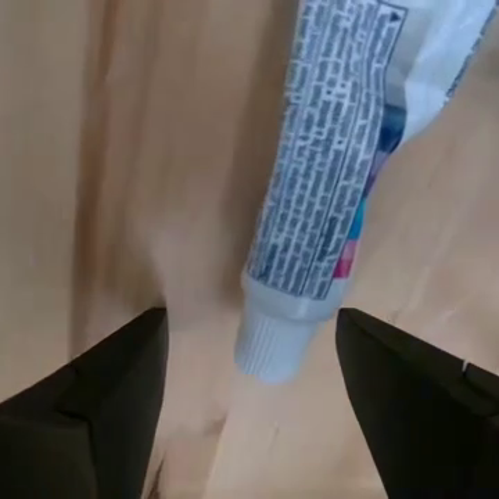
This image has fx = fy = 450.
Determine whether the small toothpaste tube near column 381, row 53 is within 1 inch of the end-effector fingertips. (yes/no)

no

